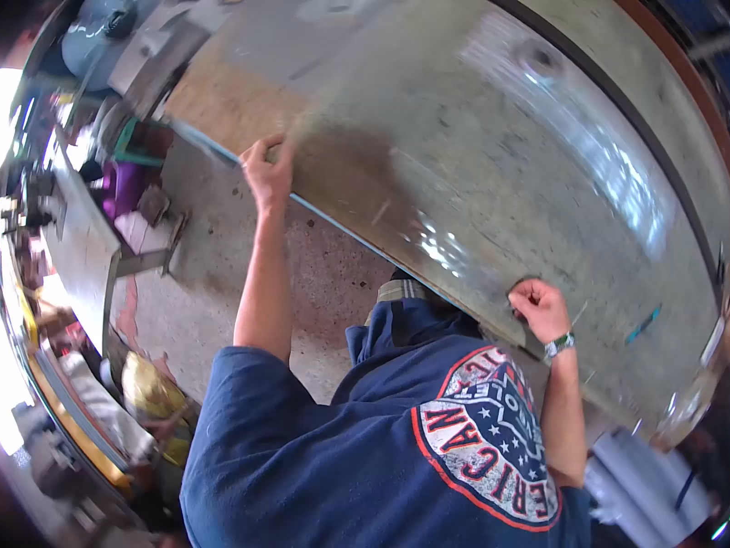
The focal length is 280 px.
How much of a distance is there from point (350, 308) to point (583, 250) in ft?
3.481

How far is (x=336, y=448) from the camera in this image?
19.2 centimetres

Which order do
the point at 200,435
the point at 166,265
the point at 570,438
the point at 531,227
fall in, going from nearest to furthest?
the point at 200,435, the point at 570,438, the point at 531,227, the point at 166,265

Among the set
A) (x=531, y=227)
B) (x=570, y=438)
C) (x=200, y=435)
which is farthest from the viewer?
(x=531, y=227)

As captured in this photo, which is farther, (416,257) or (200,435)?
(416,257)

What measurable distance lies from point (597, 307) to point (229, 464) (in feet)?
2.117

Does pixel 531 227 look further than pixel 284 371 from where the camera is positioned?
Yes

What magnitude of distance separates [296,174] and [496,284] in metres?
0.384

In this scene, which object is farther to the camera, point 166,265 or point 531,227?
point 166,265

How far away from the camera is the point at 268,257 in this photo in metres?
0.393

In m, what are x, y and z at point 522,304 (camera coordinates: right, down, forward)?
(0.255, 0.051, 0.405)

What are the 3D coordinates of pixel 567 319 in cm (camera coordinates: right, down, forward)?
(31.2, 7.2, 34.8)

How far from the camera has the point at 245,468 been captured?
15.2 centimetres

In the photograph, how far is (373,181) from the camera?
0.425 metres

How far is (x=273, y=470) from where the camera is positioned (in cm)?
15.8

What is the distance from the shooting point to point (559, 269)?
42.6 cm

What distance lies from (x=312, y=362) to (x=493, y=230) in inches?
48.85

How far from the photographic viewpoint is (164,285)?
4.783 feet

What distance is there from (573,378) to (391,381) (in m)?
0.274

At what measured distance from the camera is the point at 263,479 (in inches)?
5.80

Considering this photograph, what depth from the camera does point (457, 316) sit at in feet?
1.775

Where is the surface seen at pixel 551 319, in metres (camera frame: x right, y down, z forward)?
(0.279, 0.069, 0.351)

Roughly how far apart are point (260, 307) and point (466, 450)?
0.310m
